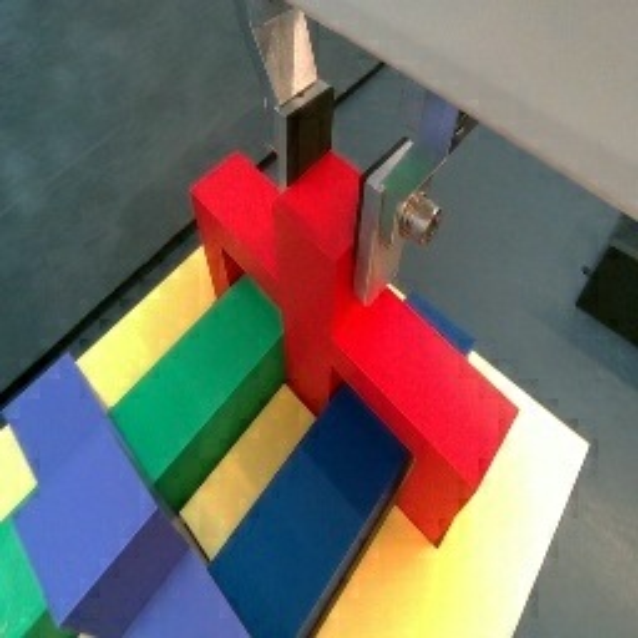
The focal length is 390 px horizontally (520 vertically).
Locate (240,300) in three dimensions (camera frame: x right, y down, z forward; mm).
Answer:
(-37, -8, 202)

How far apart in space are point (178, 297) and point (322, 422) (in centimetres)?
12.2

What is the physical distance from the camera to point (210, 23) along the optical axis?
0.35 meters

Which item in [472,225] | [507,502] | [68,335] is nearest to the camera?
[507,502]

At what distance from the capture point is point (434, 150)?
3.98 inches

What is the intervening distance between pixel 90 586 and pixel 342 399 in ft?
0.35

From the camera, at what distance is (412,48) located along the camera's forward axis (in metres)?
0.07

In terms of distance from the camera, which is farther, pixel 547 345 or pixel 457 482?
pixel 547 345

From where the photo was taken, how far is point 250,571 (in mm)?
145

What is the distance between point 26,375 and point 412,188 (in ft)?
1.00

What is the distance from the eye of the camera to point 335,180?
0.452ft

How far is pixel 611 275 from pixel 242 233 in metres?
0.25

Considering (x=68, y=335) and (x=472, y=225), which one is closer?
(x=68, y=335)

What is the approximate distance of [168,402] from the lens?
0.18 m

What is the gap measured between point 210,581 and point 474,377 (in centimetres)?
10.5

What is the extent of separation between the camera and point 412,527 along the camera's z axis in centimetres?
17.5

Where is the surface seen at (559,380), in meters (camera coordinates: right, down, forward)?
(0.169, 0.030, 0.264)

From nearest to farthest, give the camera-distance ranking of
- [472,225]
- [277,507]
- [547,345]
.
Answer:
[277,507], [547,345], [472,225]

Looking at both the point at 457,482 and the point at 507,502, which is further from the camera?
the point at 507,502

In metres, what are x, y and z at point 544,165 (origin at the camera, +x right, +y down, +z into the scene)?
(0.221, -0.111, 0.367)

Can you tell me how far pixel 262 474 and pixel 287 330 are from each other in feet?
0.18

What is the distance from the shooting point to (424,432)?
132 mm

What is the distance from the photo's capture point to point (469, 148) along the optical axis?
384 mm
